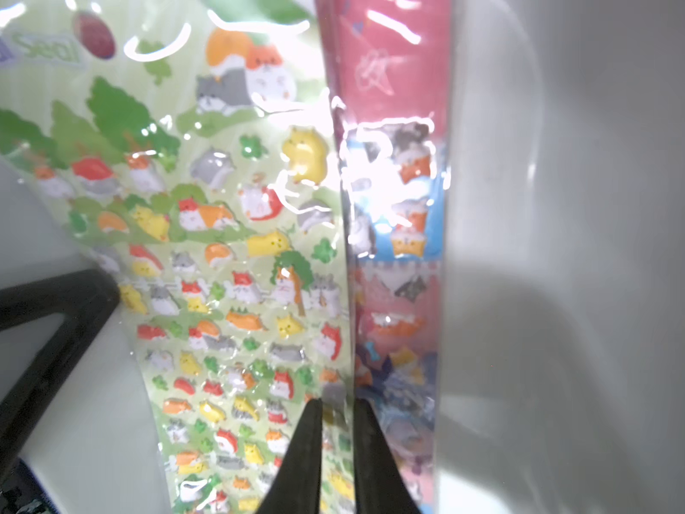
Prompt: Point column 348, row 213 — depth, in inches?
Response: Point column 348, row 213 lies at roughly 3.2 inches from the camera.

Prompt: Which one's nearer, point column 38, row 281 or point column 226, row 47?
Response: Between point column 38, row 281 and point column 226, row 47, the one closer to the camera is point column 226, row 47.

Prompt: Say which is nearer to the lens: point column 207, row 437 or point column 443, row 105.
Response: Comparing point column 207, row 437 and point column 443, row 105, the smaller distance from the camera belongs to point column 443, row 105.

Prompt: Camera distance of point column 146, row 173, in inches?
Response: The estimated depth of point column 146, row 173 from the camera is 3.1 inches.

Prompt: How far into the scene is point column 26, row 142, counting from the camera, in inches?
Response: Along the camera's viewing axis, point column 26, row 142 is 3.1 inches out.

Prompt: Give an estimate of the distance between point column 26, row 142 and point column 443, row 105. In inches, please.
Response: Straight-line distance, point column 26, row 142 to point column 443, row 105: 4.4 inches.

